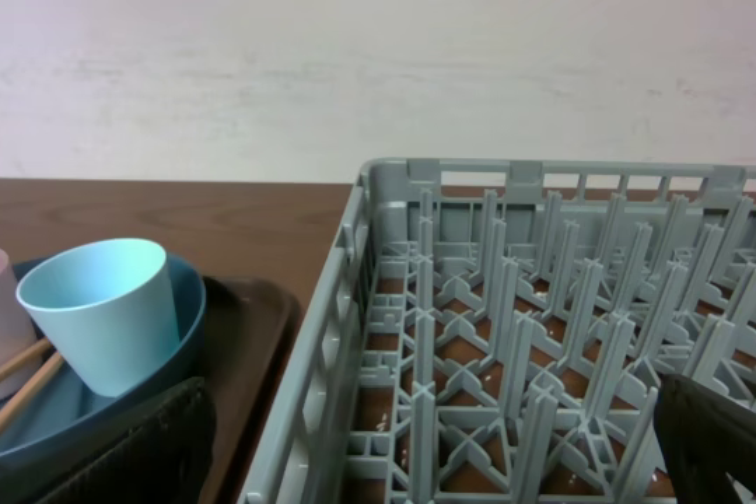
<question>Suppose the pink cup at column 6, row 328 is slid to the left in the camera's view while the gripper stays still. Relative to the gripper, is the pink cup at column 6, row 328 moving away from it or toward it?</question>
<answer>away from it</answer>
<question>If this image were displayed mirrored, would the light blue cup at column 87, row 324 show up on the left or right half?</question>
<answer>right</answer>
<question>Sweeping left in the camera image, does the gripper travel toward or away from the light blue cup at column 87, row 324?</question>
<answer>toward</answer>
